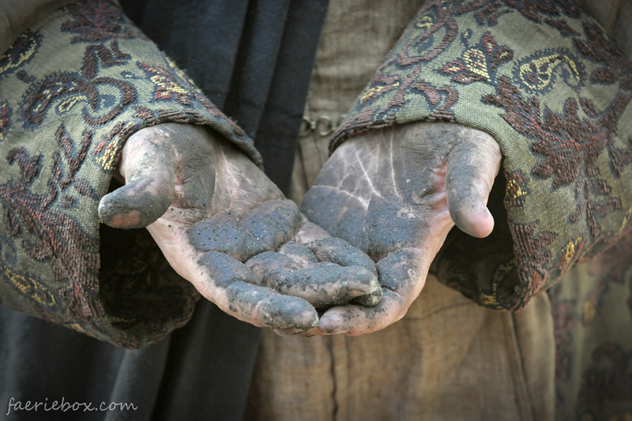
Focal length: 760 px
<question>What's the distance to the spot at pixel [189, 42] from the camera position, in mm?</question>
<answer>Around 485 mm</answer>
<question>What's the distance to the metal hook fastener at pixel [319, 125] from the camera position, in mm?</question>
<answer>Around 524 mm</answer>
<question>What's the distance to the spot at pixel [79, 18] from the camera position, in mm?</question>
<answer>Around 448 mm</answer>
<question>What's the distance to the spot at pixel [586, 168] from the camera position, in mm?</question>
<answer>Around 434 mm</answer>
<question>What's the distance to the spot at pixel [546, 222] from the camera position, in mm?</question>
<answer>Around 409 mm</answer>
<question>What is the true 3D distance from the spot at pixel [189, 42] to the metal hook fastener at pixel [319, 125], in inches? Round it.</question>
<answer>Around 4 in</answer>
